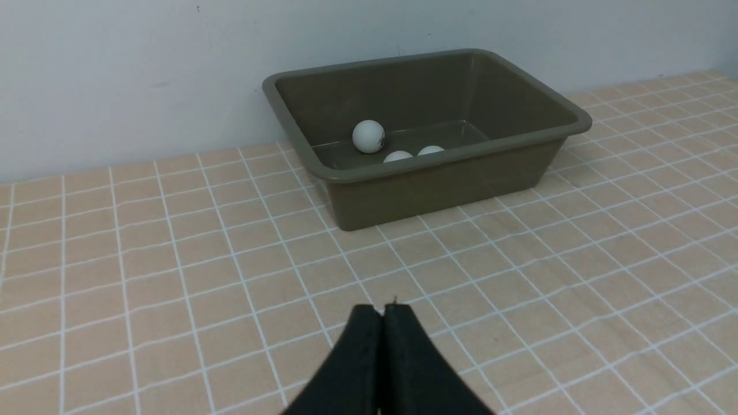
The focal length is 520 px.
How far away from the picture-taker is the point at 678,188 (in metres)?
0.615

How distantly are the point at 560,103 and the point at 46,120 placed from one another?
0.547m

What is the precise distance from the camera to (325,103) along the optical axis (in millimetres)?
622

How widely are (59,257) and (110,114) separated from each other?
17.6cm

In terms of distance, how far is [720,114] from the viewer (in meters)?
0.788

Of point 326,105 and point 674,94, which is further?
point 674,94

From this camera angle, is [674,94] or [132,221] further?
[674,94]

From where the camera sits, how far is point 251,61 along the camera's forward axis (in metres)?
0.591

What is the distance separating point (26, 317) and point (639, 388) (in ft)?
1.586

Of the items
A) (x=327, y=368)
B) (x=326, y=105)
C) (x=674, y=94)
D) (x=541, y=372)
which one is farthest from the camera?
(x=674, y=94)

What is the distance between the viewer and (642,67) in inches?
32.48

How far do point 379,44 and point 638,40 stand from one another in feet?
1.395

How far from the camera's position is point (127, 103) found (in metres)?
0.571

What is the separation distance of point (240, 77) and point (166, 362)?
0.337 m

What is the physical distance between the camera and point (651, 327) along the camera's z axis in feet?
1.447

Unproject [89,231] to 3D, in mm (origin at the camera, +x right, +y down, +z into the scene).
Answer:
(-274, 17, 510)

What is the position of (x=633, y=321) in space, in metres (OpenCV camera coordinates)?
(0.222, 0.091, 0.444)

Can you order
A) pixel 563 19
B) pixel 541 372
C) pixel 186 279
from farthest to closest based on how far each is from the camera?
pixel 563 19, pixel 186 279, pixel 541 372

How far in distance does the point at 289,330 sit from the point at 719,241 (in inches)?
17.48

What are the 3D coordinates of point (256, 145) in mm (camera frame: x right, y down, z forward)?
(-144, -86, 652)

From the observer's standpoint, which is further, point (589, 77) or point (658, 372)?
point (589, 77)

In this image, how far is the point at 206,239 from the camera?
508mm

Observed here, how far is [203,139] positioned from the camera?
0.628 m
